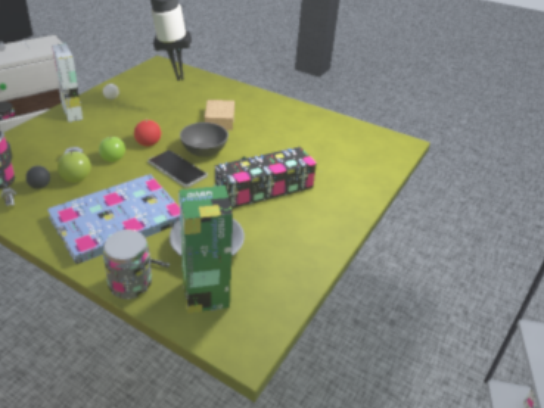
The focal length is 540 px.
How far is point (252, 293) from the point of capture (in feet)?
3.204

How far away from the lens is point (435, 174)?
8.577 ft

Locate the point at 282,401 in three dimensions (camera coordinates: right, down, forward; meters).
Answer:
(0.028, 0.579, 1.645)

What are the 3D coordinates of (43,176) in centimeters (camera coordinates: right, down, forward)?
(-49.2, -6.0, 113.4)

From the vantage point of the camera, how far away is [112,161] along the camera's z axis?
4.078ft

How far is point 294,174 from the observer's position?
117.6 centimetres

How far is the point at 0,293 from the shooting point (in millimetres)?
1863

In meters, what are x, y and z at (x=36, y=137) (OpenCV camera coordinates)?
(-0.593, -0.166, 1.317)

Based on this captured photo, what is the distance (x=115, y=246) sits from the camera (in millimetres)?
899

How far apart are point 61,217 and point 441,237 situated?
5.372 feet

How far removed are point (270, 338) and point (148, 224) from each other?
339mm

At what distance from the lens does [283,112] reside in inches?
58.75

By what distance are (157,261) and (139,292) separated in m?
0.083

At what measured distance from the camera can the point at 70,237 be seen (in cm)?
101.8

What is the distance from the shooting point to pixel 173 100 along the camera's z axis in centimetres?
150.7

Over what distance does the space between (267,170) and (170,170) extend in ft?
0.784
